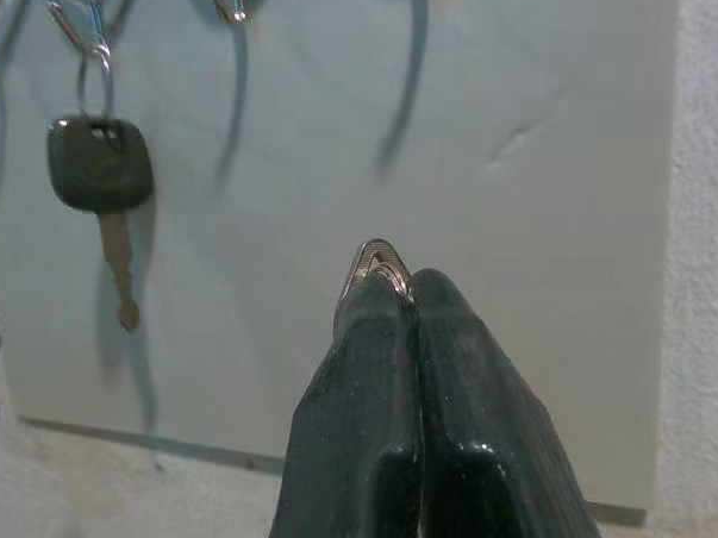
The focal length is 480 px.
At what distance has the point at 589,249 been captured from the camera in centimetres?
13.6

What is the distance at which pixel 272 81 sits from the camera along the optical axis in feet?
0.523

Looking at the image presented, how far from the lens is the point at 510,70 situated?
0.437ft

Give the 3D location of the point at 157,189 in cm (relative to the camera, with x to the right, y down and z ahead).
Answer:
(-7.8, -3.1, 18.7)

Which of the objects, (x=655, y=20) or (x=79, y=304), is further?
(x=79, y=304)

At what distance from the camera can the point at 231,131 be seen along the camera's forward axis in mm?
169

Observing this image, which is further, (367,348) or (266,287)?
(266,287)

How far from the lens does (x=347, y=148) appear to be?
0.155 meters

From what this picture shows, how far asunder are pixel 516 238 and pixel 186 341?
13.7 centimetres

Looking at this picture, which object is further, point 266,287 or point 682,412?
point 266,287

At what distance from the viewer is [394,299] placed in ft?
0.268

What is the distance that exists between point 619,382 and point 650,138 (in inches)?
2.80

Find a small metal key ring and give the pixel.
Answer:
(378, 261)

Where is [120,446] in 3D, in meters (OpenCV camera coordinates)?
(-0.116, 0.087, 0.235)

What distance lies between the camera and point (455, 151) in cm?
14.3

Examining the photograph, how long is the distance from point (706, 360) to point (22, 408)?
30.9cm

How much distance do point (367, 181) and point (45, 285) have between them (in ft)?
0.551

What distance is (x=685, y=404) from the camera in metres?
0.139
